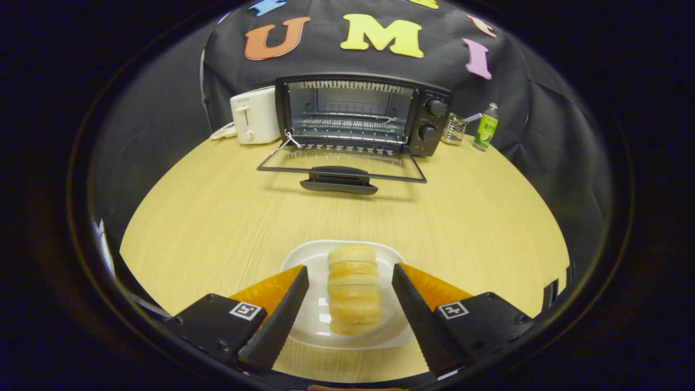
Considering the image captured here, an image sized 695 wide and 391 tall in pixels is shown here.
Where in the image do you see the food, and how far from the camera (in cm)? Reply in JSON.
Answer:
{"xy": [353, 290], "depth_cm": 12.5}

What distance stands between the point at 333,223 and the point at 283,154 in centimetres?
22.4

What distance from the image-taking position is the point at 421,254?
0.651 ft

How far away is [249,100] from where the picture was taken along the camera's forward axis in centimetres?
28.0

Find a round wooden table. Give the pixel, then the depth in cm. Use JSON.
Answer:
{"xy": [217, 217], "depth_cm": 21.7}

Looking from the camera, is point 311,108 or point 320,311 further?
point 311,108

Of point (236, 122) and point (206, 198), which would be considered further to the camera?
point (236, 122)

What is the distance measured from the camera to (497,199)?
0.950ft

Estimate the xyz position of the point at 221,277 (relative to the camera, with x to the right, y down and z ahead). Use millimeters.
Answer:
(-156, 104, 152)

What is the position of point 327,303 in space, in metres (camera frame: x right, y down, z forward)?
(-0.024, 0.114, 0.148)

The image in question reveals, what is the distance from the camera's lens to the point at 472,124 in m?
0.63

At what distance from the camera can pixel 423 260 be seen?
19.2 centimetres

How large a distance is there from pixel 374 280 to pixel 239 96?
47.4 centimetres

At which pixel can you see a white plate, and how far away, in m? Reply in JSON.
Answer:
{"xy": [320, 326], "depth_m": 0.128}

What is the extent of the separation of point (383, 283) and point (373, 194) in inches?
6.05

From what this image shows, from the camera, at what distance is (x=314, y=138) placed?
13.30 inches

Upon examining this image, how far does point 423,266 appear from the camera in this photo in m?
0.18

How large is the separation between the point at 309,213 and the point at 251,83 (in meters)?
0.77

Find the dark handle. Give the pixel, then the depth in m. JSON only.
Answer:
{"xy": [339, 182], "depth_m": 0.253}

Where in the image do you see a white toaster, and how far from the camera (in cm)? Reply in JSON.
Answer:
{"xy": [254, 114], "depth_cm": 30.8}

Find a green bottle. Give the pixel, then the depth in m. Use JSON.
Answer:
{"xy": [486, 127], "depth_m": 0.403}

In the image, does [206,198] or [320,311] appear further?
[206,198]

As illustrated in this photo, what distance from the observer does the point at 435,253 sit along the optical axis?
19.9cm
